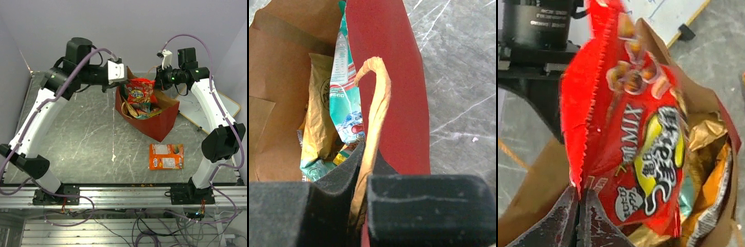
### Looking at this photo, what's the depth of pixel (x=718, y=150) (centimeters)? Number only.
40.8

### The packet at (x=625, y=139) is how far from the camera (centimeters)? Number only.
15.9

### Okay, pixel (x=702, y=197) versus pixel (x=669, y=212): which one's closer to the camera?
pixel (x=669, y=212)

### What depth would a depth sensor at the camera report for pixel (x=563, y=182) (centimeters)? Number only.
38.7

